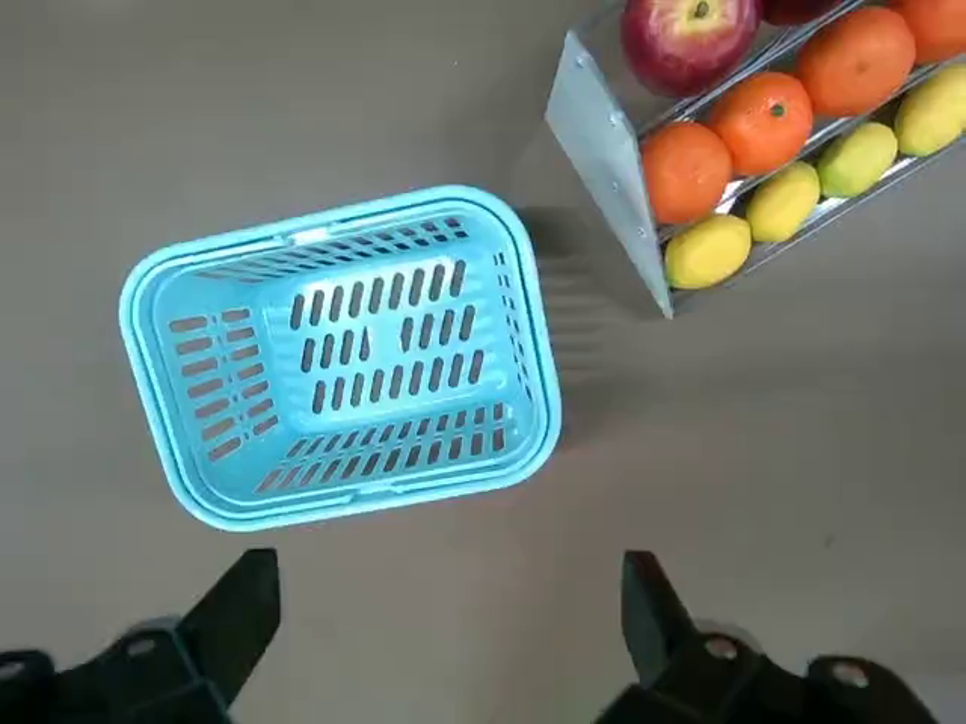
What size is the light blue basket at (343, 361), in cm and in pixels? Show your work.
Actual size ≈ 32.0 cm
Edge pixels: (144, 402), (545, 322)
Size in pixels = √((545 - 144)² + (402 - 322)²) = 409 px
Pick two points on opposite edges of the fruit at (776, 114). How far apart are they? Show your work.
Actual size ≈ 6.7 cm
Edge pixels: (725, 143), (808, 97)
Size in pixels = √((808 - 725)² + (143 - 97)²) = 95 px
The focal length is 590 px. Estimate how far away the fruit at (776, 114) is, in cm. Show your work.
Distance = focal length × actual size / size in pixels = 590 × 6.7 / 95 = 41.6 cm
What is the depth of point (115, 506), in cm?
67.0
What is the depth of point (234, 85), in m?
0.585
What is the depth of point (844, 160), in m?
0.533
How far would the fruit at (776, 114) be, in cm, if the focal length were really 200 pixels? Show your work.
Distance = focal length × actual size / size in pixels = 200 × 6.7 / 95 = 14.1 cm
